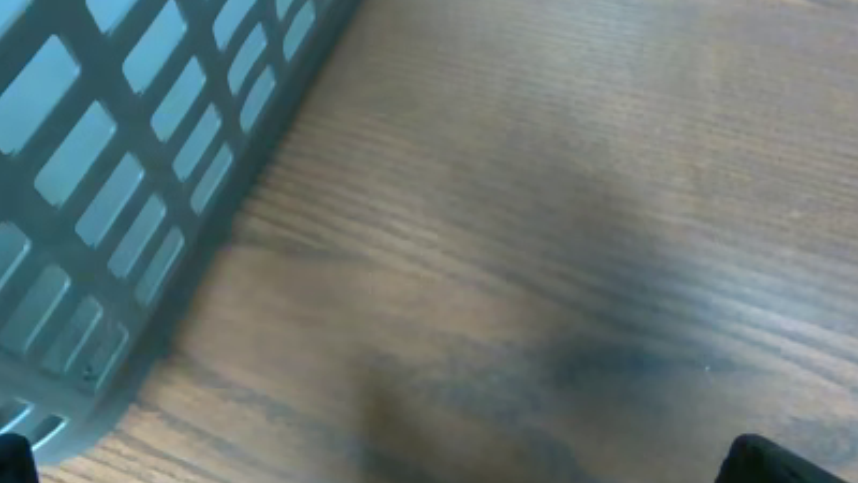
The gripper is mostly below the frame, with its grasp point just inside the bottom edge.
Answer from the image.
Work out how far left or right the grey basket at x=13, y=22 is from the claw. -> Left: 7.0 cm.
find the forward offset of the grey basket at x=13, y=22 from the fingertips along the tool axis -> 6.8 cm.
